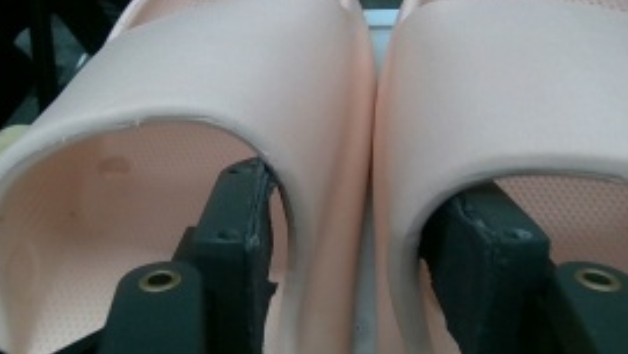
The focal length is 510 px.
**Question:** How far from the camera would you say pixel (63, 59) is?
**Answer:** About 157.1 cm from the camera.

**Question:** Which object lies further away from the lens, pixel (520, 151) or pixel (100, 255)?
**Answer:** Probably pixel (100, 255).

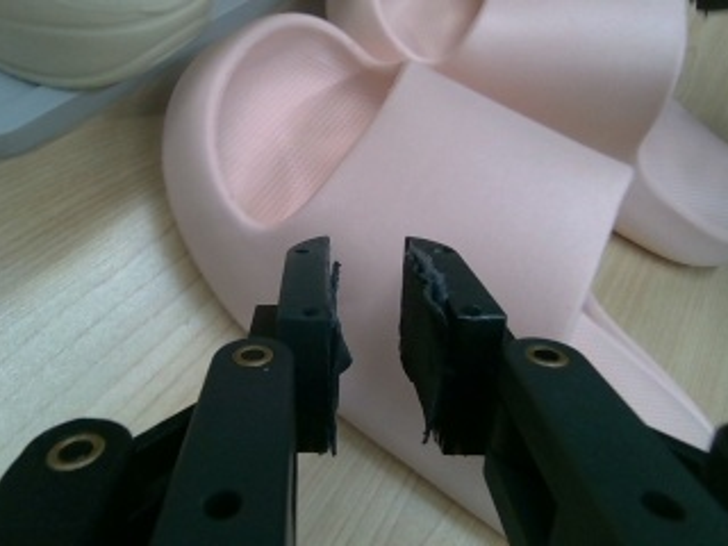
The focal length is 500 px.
**Question:** How far from the camera would you say pixel (189, 185) is?
**Answer:** About 14.3 cm from the camera.

**Question:** Which object lies further away from the lens, pixel (588, 319) or pixel (189, 390)?
**Answer:** Probably pixel (588, 319).

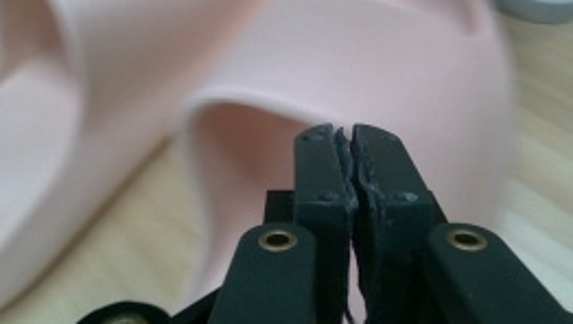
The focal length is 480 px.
**Question:** How far from the camera would you say pixel (375, 233) is?
**Answer:** About 7.8 cm from the camera.

**Question:** Which object lies further away from the lens, pixel (40, 279) or pixel (571, 213)?
**Answer:** Probably pixel (40, 279).

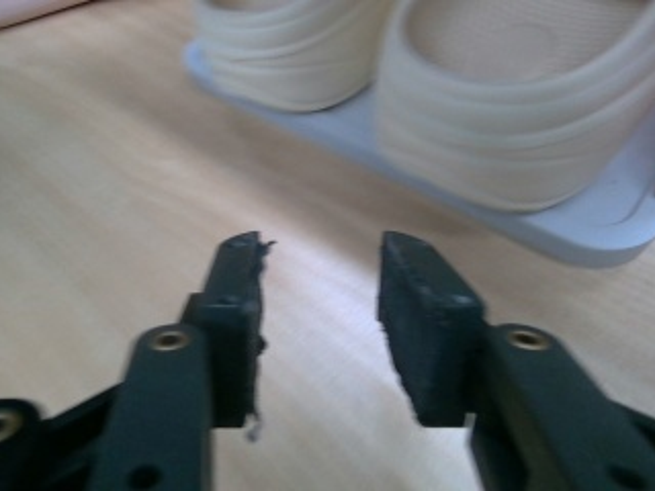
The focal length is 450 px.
**Question:** How far from the camera would you say pixel (224, 41) is?
**Answer:** About 18.2 cm from the camera.

**Question:** Which object lies further away from the lens, pixel (109, 328) or pixel (7, 164)?
**Answer:** Probably pixel (7, 164).

